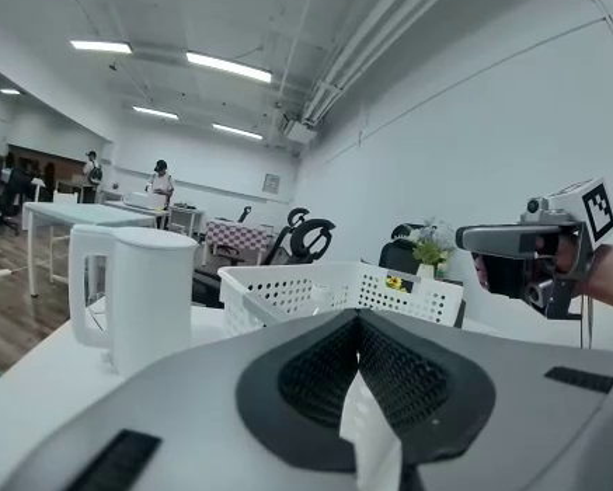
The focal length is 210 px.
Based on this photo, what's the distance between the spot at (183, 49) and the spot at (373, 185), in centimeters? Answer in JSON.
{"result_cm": 428.0}

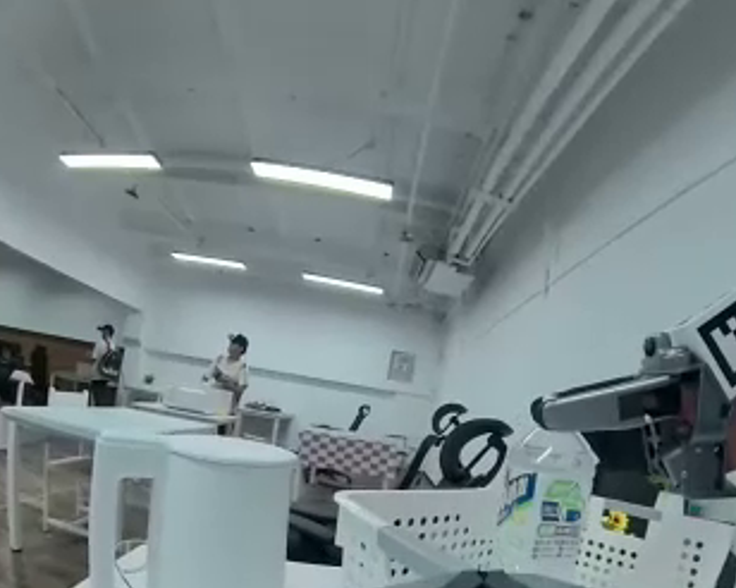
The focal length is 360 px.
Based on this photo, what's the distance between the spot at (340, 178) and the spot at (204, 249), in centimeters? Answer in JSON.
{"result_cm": 397.1}

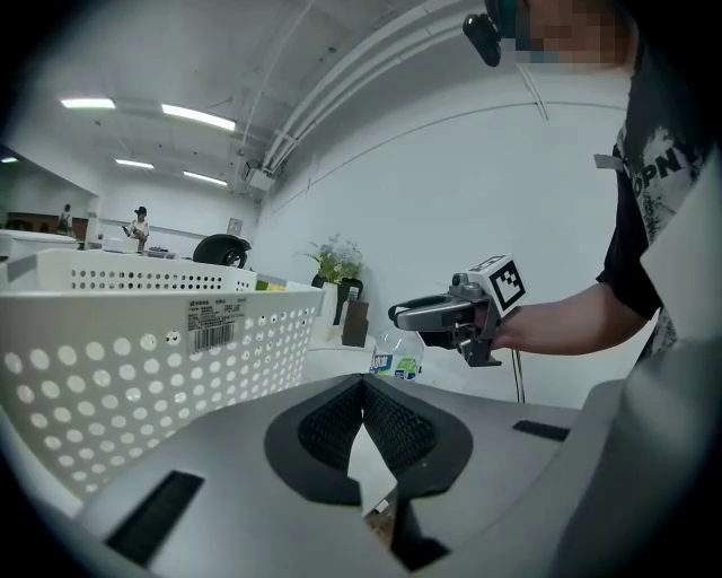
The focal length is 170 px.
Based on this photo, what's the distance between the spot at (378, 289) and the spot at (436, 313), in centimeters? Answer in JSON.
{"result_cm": 88.2}

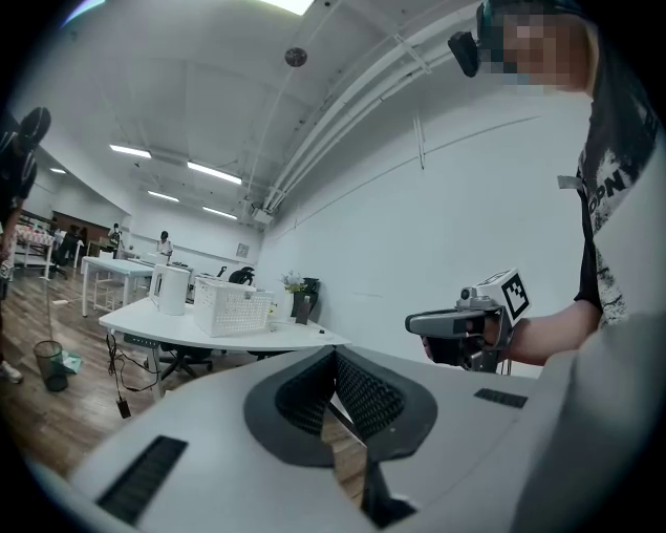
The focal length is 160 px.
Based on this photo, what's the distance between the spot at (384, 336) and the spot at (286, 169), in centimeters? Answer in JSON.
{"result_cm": 264.8}

